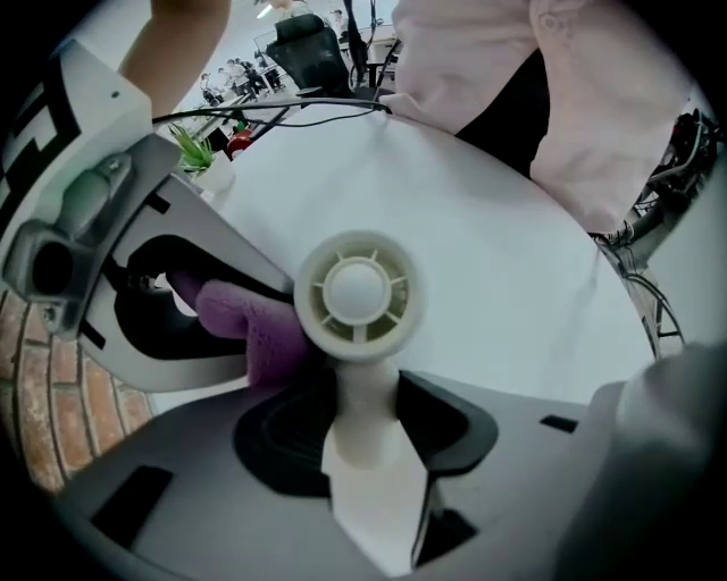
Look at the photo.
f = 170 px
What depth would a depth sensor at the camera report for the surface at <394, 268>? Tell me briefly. The depth of the surface at <394, 268> is 0.091 metres.
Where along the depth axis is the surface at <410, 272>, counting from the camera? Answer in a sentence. The distance from the camera to the surface at <410, 272> is 0.084 metres.
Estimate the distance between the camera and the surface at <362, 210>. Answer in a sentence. The camera is separated from the surface at <362, 210> by 0.144 metres.
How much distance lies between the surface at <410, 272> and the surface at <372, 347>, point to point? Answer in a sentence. As the crow flies, the surface at <410, 272> to the surface at <372, 347> is 0.042 metres.
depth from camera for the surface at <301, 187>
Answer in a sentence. The z-distance from the camera to the surface at <301, 187> is 0.166 metres.
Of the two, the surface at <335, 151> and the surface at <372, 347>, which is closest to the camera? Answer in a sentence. Out of the surface at <335, 151> and the surface at <372, 347>, closest to the camera is the surface at <372, 347>.
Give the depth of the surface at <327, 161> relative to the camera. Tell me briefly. The surface at <327, 161> sits 0.170 metres from the camera.
